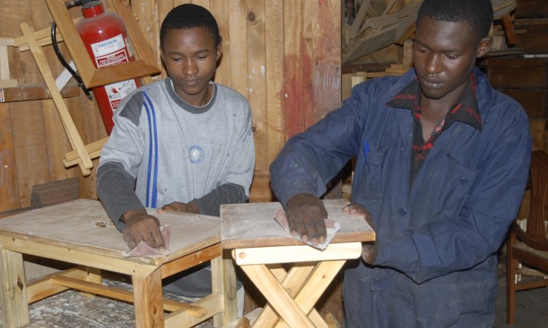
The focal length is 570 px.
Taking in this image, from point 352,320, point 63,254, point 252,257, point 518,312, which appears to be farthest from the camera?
point 518,312

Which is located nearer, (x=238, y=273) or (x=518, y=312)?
(x=238, y=273)

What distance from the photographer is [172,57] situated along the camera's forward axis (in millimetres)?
2412

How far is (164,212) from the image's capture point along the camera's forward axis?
2224 mm

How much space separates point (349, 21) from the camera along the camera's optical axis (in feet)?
16.6

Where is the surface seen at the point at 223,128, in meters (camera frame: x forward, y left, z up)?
(2.54, 0.23, 0.16)

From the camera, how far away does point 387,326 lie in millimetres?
2184

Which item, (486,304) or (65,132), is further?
(65,132)

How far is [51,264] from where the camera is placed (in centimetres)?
325

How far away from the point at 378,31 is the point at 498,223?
3.31 metres

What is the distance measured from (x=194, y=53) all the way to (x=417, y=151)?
996 mm

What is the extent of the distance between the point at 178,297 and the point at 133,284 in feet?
2.88

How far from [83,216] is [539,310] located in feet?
15.2

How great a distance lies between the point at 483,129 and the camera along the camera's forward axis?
1996mm

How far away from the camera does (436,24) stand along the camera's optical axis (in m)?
1.90

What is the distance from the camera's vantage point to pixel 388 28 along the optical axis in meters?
4.96

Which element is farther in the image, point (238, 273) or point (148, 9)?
point (148, 9)

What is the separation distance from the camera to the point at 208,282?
8.45 ft

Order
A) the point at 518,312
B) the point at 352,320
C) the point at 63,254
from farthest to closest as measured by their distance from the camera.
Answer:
the point at 518,312 > the point at 352,320 > the point at 63,254

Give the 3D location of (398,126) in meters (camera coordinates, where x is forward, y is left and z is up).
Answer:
(2.12, -0.45, 0.14)

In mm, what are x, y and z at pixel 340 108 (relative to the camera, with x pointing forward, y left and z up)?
(2256, -260, 217)

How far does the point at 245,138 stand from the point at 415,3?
307cm

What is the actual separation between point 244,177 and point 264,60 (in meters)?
1.19
